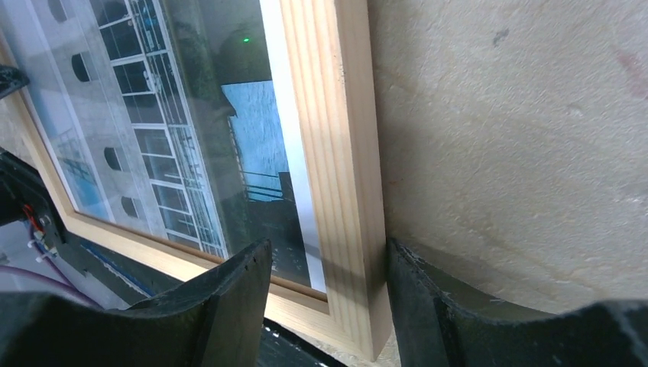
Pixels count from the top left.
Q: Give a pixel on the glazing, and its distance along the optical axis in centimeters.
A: [153, 115], 19 cm
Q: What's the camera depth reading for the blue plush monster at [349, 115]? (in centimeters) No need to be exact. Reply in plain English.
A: I don't see any blue plush monster in this image.
